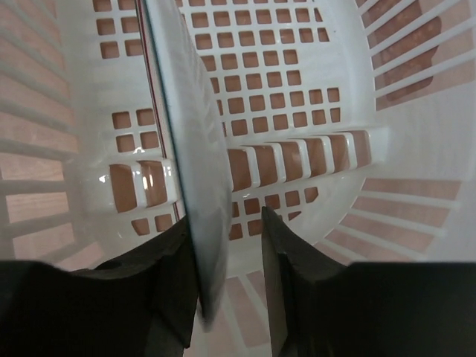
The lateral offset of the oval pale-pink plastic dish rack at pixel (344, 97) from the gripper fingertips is 11.2 centimetres to the right.
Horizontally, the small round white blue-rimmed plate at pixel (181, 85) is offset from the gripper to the left.
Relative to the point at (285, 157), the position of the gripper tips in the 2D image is lower.
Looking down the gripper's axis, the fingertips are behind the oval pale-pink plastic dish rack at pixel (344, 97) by 18.6 centimetres.
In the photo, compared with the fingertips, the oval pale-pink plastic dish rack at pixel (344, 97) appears higher.
